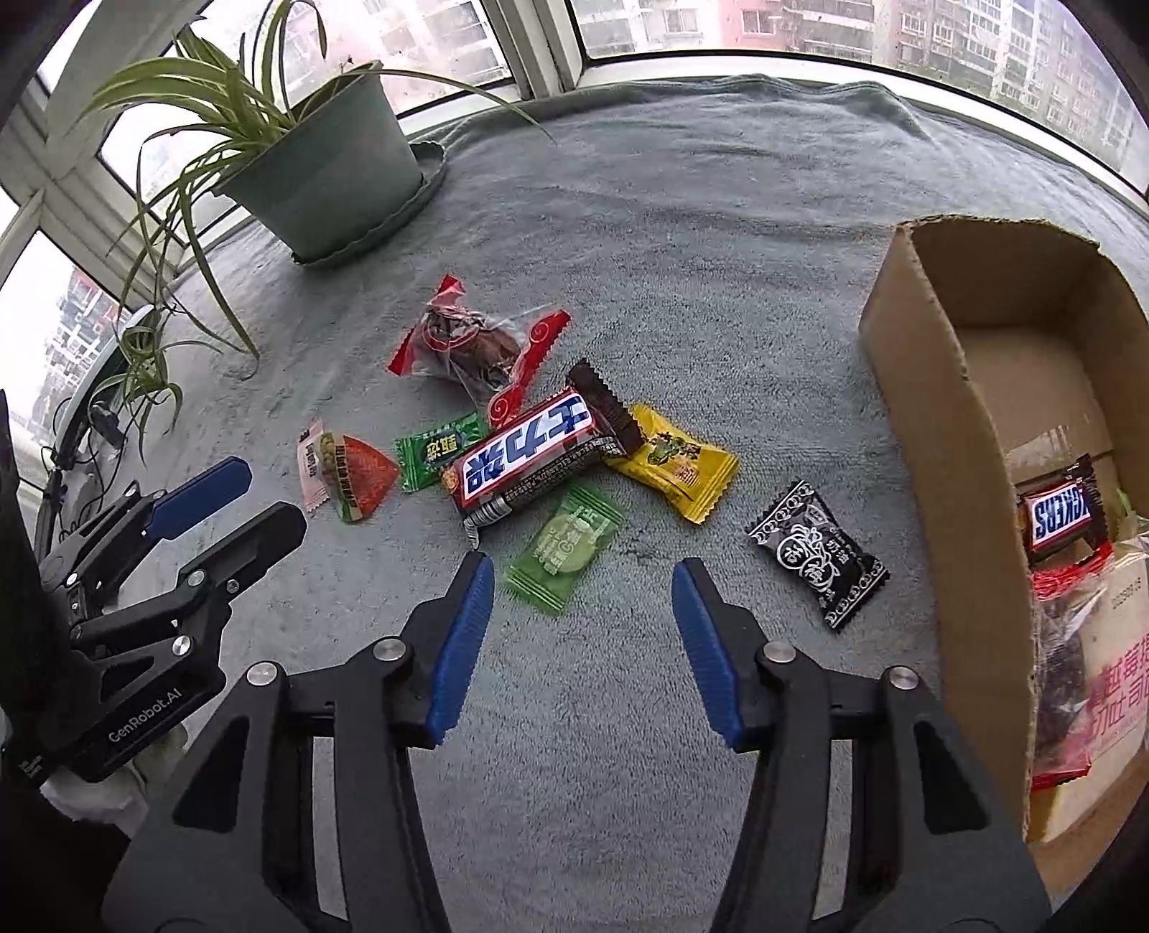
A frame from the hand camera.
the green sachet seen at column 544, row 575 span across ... 2.1 centimeters.
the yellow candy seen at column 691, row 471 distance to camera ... 15.0 centimeters.
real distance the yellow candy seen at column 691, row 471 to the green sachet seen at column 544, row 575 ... 6.4 centimeters.
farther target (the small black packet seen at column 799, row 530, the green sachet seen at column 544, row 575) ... The green sachet.
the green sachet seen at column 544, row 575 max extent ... 4.8 centimeters.
